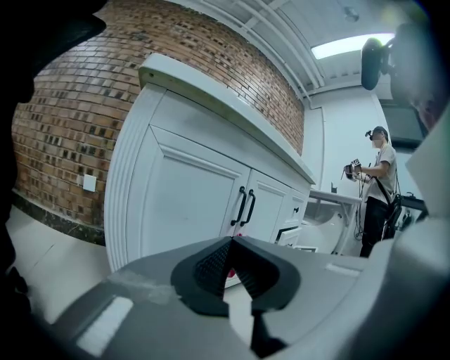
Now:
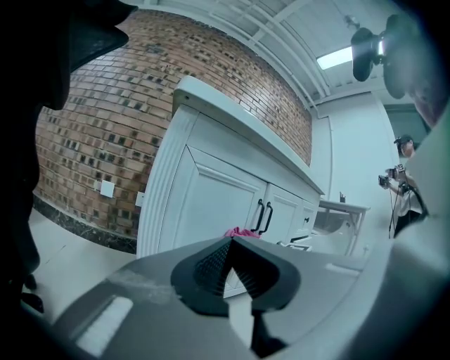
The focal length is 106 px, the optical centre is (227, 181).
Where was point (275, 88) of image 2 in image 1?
[267, 75]
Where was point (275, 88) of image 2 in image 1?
[267, 76]
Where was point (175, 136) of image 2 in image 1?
[138, 116]
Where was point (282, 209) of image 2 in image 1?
[268, 198]
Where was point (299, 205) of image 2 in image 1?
[287, 194]
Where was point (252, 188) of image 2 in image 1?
[231, 174]
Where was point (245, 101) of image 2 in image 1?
[233, 87]
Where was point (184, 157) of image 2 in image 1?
[147, 138]
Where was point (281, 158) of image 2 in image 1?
[265, 141]
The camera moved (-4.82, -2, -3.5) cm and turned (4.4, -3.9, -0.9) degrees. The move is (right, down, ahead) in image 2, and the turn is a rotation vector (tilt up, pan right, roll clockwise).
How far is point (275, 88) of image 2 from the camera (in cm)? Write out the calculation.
In image 1: (267, 76)
Lens distortion: too large to triangulate
Estimated depth ≈ 106.9 cm
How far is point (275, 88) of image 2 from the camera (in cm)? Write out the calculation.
In image 1: (267, 76)
Lens distortion: too large to triangulate
Estimated depth ≈ 106.7 cm
